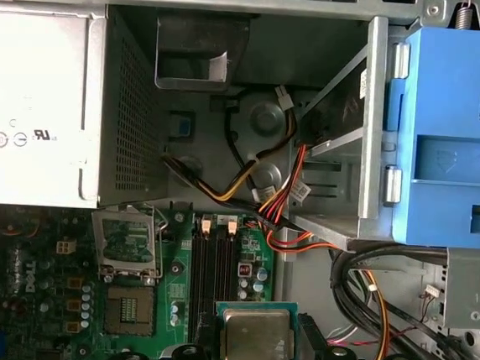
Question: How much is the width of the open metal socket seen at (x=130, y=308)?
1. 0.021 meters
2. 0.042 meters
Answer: 2. 0.042 meters

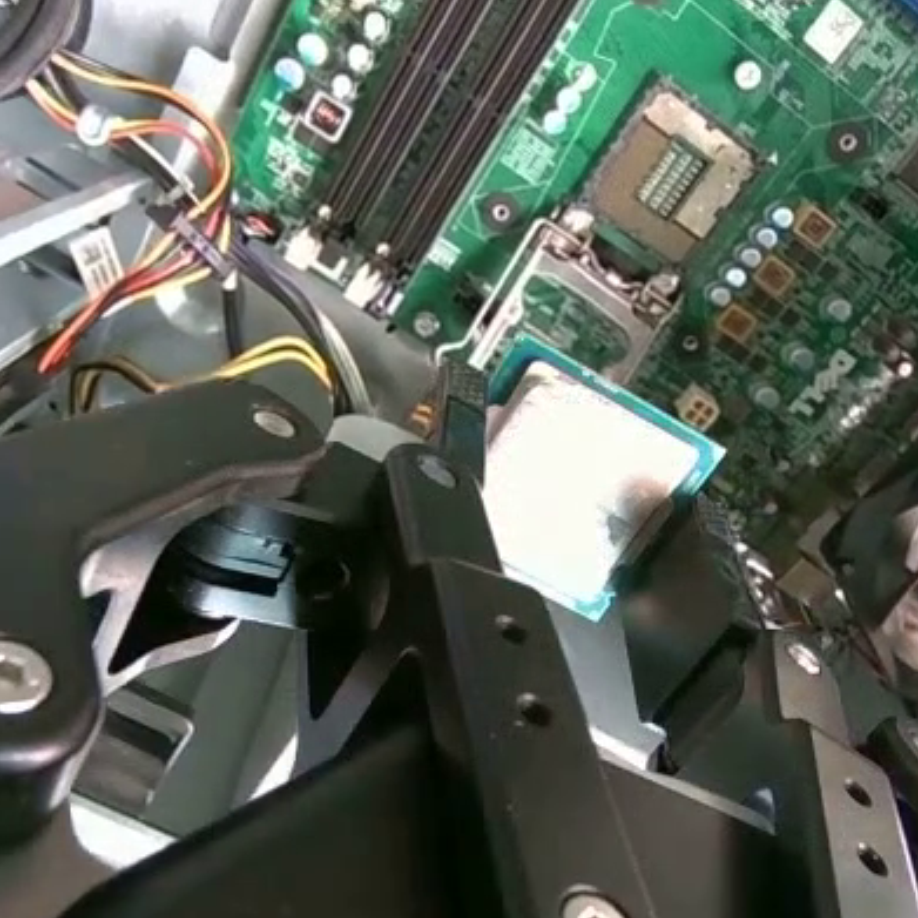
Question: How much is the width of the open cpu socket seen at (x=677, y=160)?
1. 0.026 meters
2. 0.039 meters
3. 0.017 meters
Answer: 2. 0.039 meters

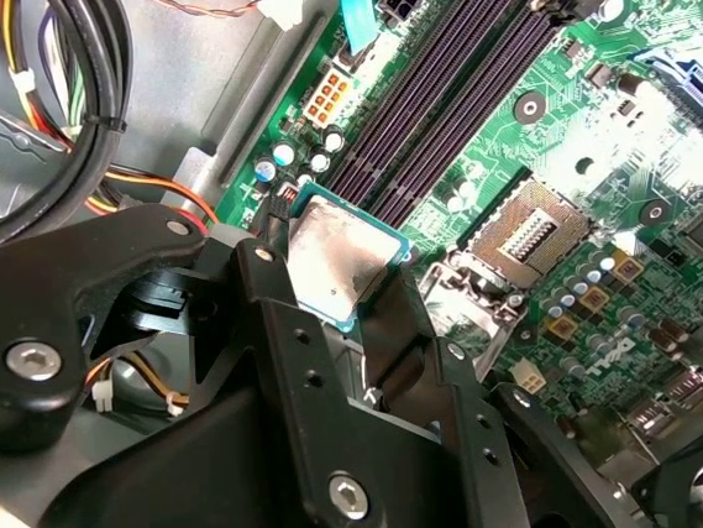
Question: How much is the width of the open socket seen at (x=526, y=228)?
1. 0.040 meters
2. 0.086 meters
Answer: 1. 0.040 meters

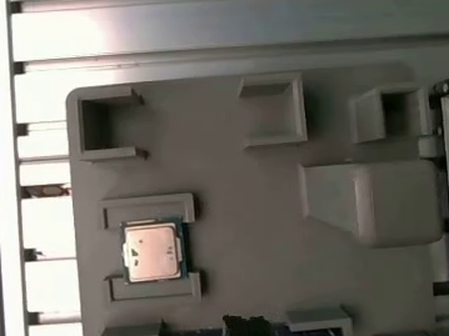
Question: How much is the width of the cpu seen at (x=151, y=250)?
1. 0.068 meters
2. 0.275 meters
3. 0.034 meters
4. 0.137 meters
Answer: 3. 0.034 meters

